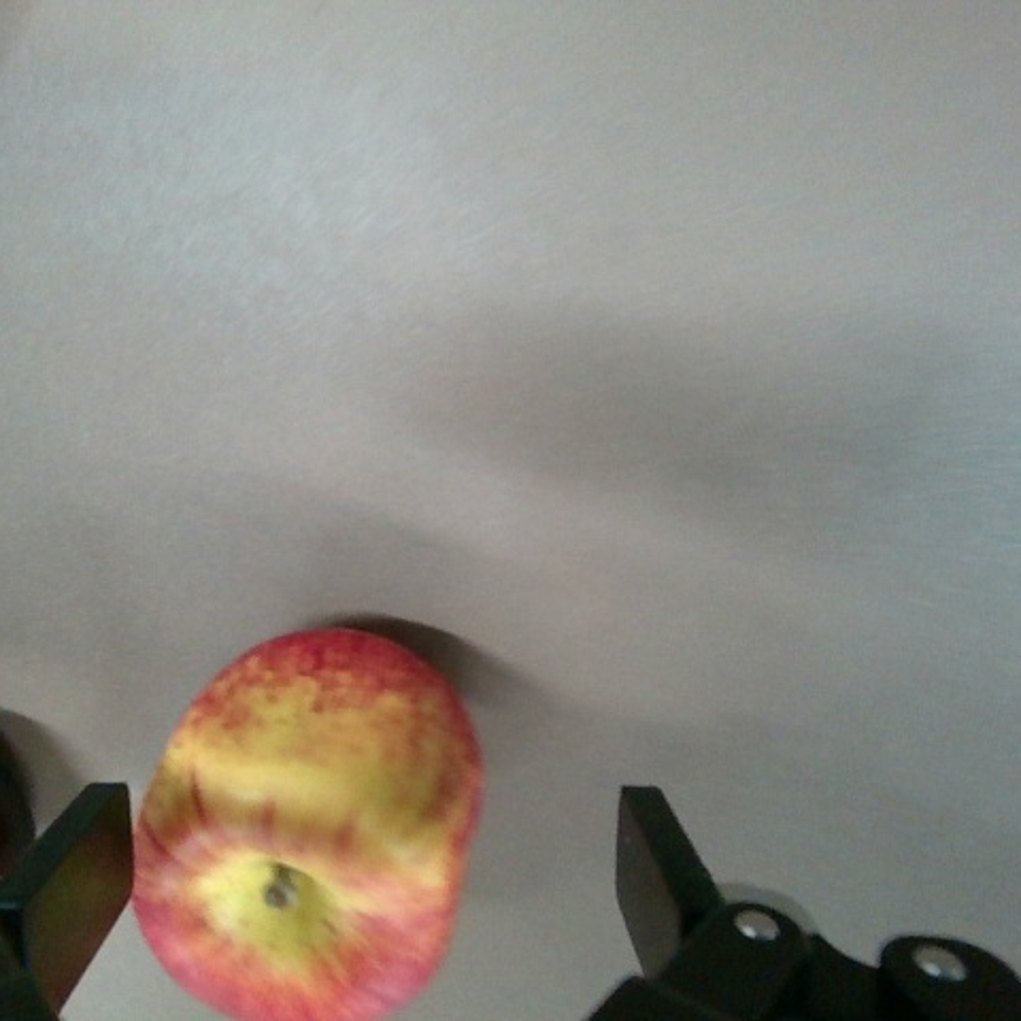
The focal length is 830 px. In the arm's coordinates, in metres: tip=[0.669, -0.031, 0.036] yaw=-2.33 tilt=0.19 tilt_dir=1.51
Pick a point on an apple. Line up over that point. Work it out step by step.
Apple: pixel (307, 819)
Where the gripper would land: (374, 831)
Offset right in the image ≈ -0.007 m
Offset up in the image ≈ 0.016 m
Image right, in the arm's axes = (cos(yaw), sin(yaw)) = (cos(-2.33), sin(-2.33)) = (-0.688, -0.725)
Image up, in the arm's axes = (-sin(yaw), cos(yaw)) = (0.725, -0.688)
Move = offset right × image right + offset up × image up = -0.007 × (-0.688, -0.725) + 0.016 × (0.725, -0.688) = (0.016, -0.006) m
Goal = tip + move = (0.669, -0.031) + (0.016, -0.006) = (0.685, -0.037) m
Length of the move = √(0.016² + (-0.006)²) = 0.017 m
Lined up already (within 0.02 m)? 0.017 < 0.02, so yes
